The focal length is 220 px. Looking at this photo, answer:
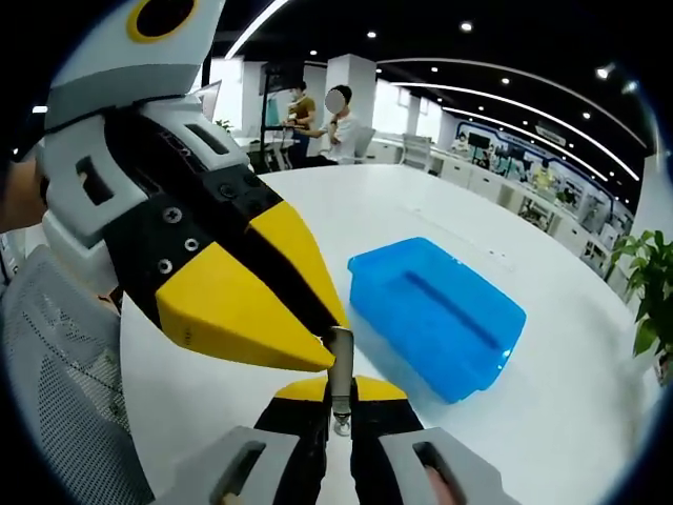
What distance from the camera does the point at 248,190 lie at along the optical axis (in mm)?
61

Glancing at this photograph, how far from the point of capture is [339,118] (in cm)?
153.6

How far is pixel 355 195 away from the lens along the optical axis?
1.764 ft

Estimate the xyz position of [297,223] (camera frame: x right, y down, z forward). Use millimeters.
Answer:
(-13, -13, 64)

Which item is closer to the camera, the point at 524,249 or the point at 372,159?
the point at 524,249

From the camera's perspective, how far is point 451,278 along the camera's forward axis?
0.781ft

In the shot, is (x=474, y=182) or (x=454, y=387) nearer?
(x=454, y=387)

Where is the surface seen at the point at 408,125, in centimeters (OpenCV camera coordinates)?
(165.4, -336.5, 436.3)

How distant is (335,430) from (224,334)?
5.50 inches

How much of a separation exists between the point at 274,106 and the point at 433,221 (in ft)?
5.36

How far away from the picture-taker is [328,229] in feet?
1.21

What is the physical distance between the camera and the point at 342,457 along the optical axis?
0.11 metres

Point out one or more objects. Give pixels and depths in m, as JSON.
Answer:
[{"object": "container", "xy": [442, 317], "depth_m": 0.227}]

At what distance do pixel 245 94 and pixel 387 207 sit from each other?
13.518 ft

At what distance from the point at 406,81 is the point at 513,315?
209.80 inches

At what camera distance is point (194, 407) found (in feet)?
0.40

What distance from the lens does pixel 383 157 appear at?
8.963ft

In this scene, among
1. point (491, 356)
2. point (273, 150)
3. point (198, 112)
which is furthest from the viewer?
point (273, 150)
